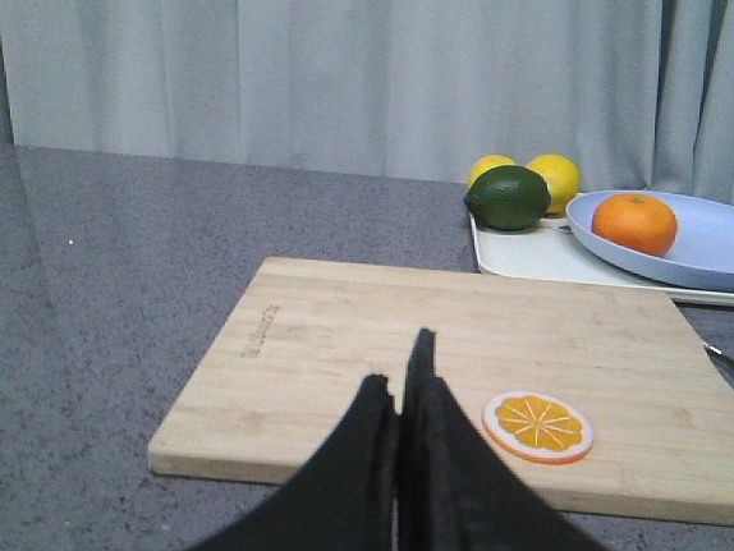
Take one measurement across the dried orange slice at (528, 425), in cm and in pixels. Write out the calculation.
True span ≈ 5.8 cm
Edges: (482, 413), (592, 443)
Span in pixels = √((592 - 482)² + (443 - 413)²) = 114 px
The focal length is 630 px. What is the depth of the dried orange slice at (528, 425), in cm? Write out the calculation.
Depth = focal length · true span / span in pixels = 630 · 5.8 / 114 = 32.1 cm
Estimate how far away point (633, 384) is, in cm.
38.7
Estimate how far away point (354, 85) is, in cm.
77.0
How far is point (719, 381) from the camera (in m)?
0.40
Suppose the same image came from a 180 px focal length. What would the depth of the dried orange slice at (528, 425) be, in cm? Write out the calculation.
Depth = focal length · true span / span in pixels = 180 · 5.8 / 114 = 9.2 cm
